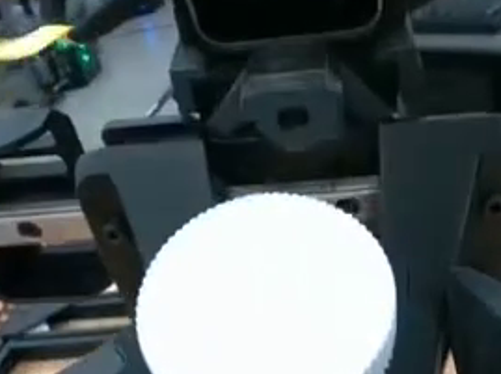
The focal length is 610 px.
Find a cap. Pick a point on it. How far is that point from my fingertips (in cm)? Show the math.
Where the fingertips would meet: pixel (338, 303), depth: about 11.0 cm
Cap: pixel (267, 300), depth: about 6.1 cm
Ahead = object depth - fingertip depth = 6.1 - 11.0 = -4.9 cm
Right of the fingertips: about -1.2 cm
Down from the fingertips: about -0.9 cm
Distance = sqrt(ahead^2 + right^2 + down^2) = sqrt((-4.9)^2 + (-1.2)^2 + (-0.9)^2) = 5.1 cm
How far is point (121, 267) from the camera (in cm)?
14.0
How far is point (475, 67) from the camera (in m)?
0.86
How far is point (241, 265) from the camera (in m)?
0.06
